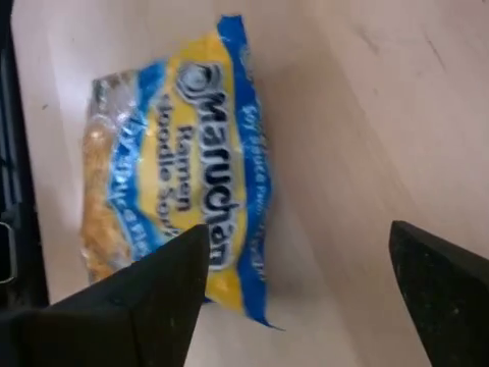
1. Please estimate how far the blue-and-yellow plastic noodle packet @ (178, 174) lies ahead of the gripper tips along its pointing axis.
2.9 centimeters in the pointing direction.
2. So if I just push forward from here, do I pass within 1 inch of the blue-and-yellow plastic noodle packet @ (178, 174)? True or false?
False.
